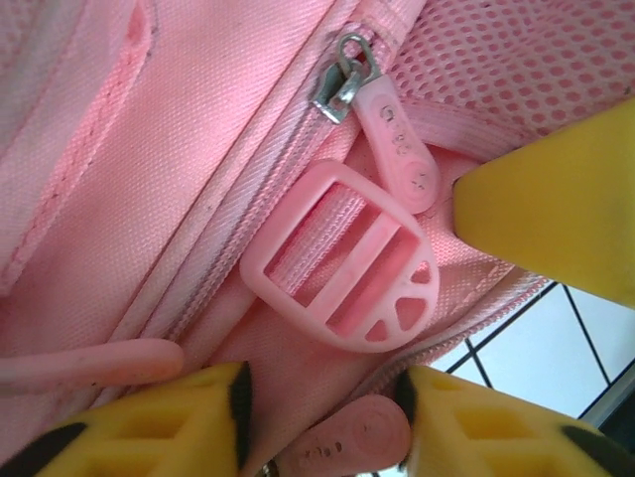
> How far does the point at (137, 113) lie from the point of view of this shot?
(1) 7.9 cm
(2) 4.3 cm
1
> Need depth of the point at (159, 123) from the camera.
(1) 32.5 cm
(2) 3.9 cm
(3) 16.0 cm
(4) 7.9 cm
4
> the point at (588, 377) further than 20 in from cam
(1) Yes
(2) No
2
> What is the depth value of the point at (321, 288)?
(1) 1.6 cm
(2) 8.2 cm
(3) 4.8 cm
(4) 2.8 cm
2
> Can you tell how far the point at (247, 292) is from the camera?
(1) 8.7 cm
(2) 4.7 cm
1
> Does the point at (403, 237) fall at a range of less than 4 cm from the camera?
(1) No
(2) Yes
1
